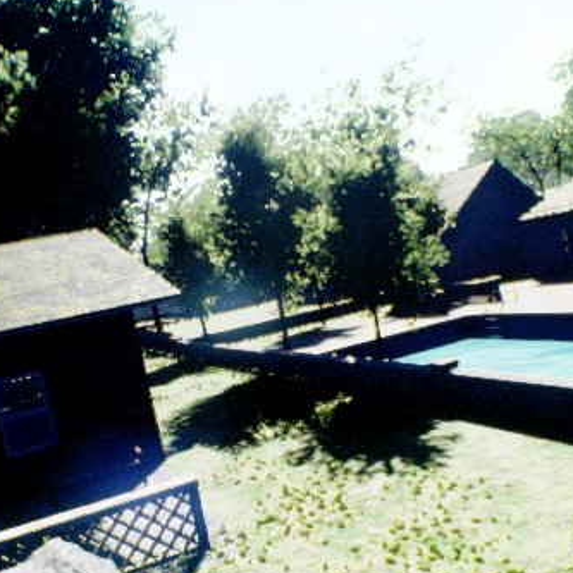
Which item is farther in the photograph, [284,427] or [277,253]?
[277,253]

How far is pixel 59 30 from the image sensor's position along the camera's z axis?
2111 inches

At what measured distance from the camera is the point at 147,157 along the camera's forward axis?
44.1 metres

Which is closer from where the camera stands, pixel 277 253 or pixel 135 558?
pixel 135 558

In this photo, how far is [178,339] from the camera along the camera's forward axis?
2980 centimetres

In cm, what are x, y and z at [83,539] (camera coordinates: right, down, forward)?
(-259, 323, 632)

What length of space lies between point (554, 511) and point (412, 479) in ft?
6.79

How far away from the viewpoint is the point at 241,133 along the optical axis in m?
19.7

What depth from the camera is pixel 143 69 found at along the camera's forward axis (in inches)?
2016

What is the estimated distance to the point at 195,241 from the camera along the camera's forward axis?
1119 inches

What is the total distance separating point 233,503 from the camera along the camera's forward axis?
8.51m

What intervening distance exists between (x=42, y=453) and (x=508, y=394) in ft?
29.6

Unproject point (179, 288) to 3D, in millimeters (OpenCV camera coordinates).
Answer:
(-5576, 195, 28216)

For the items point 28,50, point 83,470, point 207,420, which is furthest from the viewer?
point 28,50

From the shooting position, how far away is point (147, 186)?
46.5 m

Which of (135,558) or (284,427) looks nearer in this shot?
(135,558)

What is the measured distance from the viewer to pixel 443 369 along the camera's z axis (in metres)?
12.1

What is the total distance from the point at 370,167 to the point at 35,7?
49556mm

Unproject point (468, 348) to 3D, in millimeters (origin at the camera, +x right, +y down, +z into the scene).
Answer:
(7728, 2941, 25522)

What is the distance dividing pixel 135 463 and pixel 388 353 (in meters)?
15.4

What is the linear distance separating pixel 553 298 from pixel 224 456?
64.5 ft

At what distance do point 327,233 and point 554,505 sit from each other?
8.83 metres

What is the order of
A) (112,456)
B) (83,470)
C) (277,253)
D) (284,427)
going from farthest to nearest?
(277,253)
(284,427)
(112,456)
(83,470)
